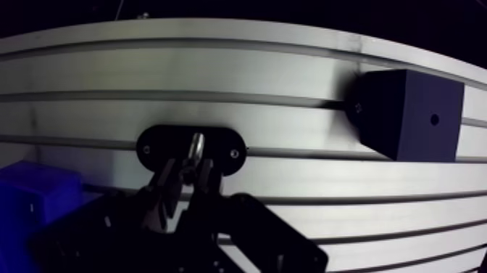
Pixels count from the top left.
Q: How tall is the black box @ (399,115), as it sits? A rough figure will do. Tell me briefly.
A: The black box @ (399,115) stands 7 centimeters high.
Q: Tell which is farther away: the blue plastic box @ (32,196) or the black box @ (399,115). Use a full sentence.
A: When the blue plastic box @ (32,196) and the black box @ (399,115) are compared by camera distance, the farther is the blue plastic box.
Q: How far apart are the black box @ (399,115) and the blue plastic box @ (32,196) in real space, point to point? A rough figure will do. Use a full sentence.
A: The black box @ (399,115) and the blue plastic box @ (32,196) sit about 39 centimeters from each other.
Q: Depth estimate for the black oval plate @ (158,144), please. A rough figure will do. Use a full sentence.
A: In this image, the depth of the black oval plate @ (158,144) is roughly 25 centimeters.
